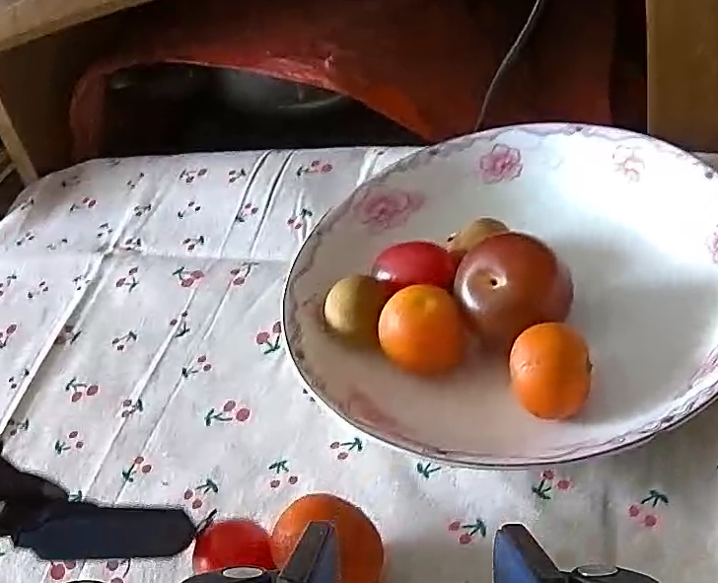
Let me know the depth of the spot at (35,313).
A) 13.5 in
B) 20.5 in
A
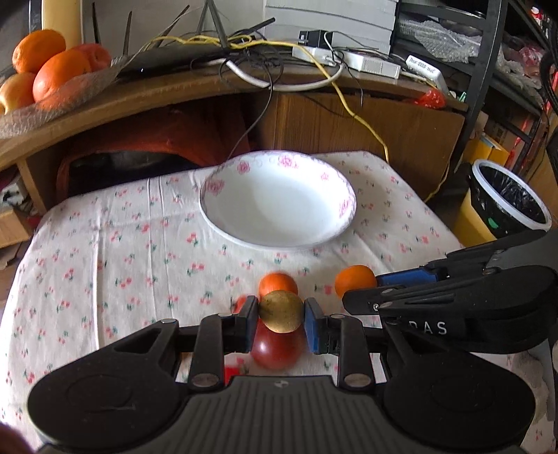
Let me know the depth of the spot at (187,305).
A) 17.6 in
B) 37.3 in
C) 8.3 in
C
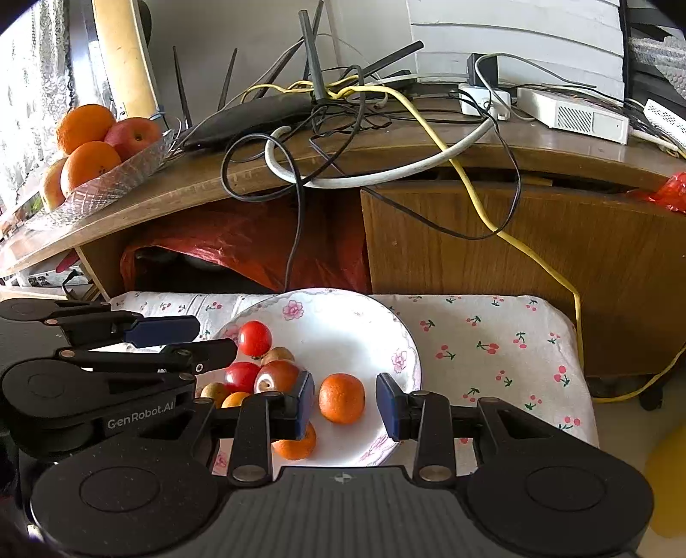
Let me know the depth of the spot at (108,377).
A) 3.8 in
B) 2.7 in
A
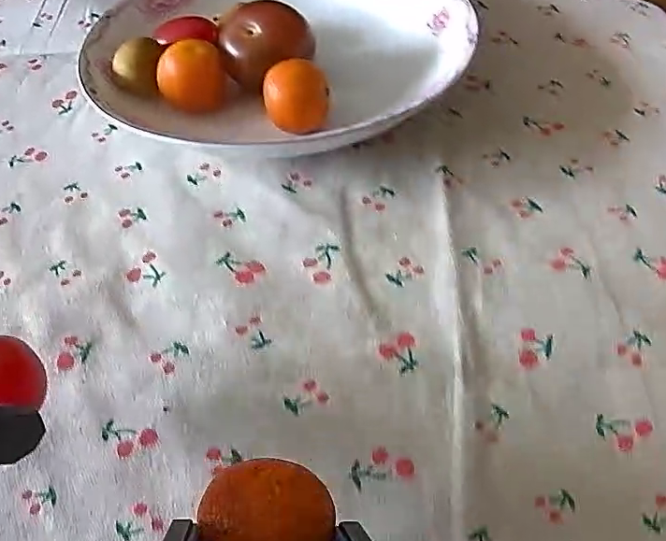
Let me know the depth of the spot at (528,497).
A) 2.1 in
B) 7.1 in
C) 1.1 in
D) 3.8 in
B
